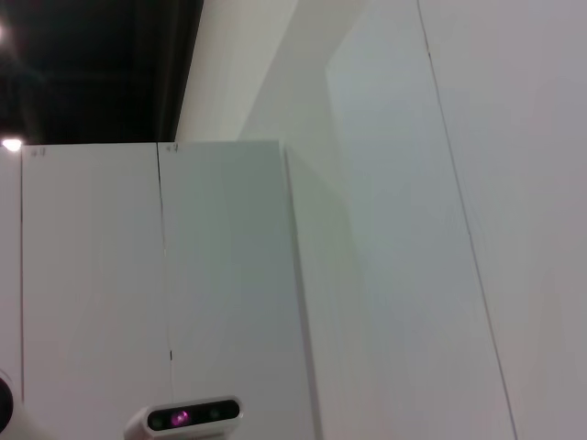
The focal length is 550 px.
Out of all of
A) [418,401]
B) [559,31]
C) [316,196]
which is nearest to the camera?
[559,31]

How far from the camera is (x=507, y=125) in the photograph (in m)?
0.69

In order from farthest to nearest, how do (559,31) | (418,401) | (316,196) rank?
(316,196) > (418,401) > (559,31)

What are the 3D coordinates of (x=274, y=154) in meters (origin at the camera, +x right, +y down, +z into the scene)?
(-0.064, -0.171, 1.404)

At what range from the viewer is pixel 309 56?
1241 mm

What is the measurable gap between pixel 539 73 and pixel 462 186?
0.614 ft

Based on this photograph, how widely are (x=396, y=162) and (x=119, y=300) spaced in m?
0.68

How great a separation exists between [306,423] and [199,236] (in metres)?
0.48

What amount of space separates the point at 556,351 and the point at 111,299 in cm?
90.4

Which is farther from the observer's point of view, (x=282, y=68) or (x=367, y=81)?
(x=282, y=68)

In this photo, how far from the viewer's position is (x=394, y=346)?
38.08 inches

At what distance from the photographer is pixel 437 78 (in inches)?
32.13

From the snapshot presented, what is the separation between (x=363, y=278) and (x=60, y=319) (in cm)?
64.4

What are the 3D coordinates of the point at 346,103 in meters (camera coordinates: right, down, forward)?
(0.091, -0.233, 1.091)

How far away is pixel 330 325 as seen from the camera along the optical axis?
3.973 feet

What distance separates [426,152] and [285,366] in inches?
24.72

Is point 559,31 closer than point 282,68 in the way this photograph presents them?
Yes

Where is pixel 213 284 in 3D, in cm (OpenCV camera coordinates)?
(-19.7, 14.3, 126.2)

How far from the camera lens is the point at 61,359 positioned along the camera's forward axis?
1.16 metres

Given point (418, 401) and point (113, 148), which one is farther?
point (113, 148)

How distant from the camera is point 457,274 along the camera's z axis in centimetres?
79.4

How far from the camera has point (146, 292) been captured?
122.7cm

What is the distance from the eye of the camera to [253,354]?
4.064 feet
